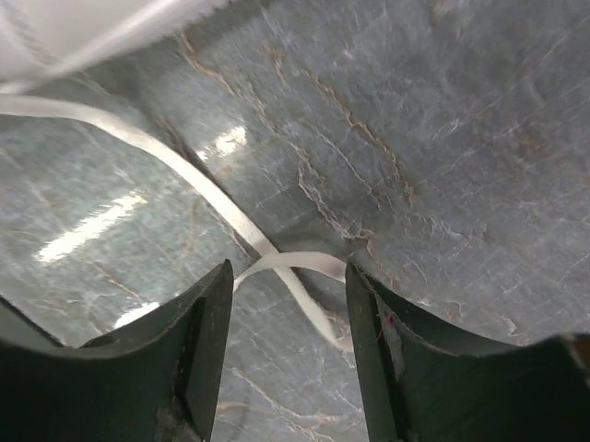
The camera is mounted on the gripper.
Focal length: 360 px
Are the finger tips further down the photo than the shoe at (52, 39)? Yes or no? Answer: yes
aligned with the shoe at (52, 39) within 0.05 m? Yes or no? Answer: no
